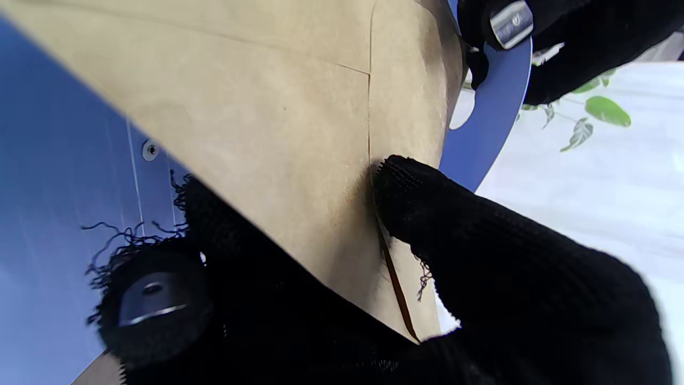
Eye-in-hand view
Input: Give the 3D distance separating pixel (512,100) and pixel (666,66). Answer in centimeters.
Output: about 97.1 cm
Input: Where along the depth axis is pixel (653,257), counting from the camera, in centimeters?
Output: about 40.7 cm
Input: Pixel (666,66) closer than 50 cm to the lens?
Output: no
